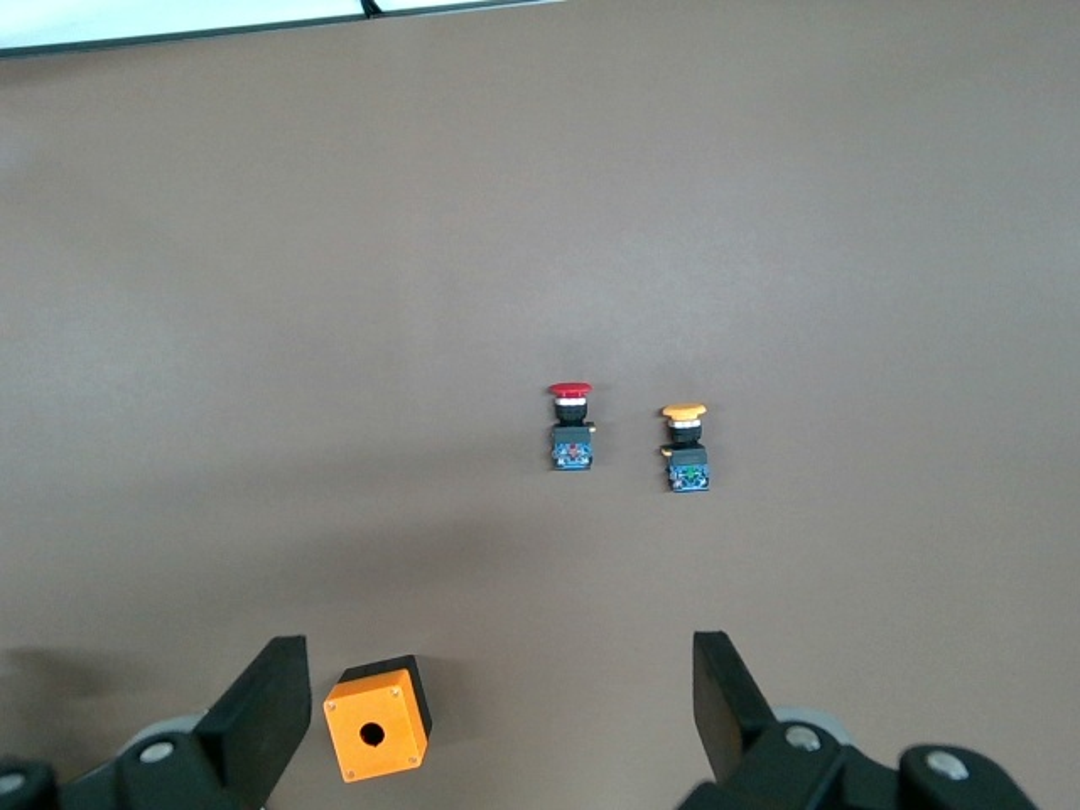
1. Find the true width of the orange box.
Best guess: 0.087 metres.
2. What is the depth value of the orange box?
Maybe 0.573 metres.
